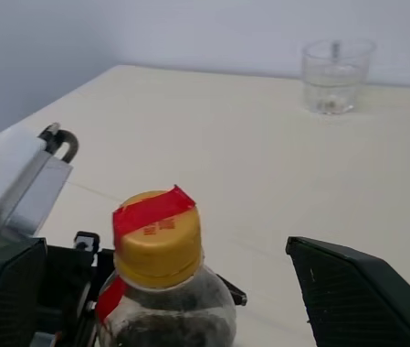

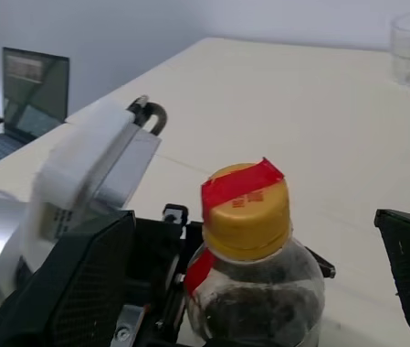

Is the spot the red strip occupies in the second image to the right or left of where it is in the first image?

right

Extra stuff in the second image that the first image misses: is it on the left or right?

left

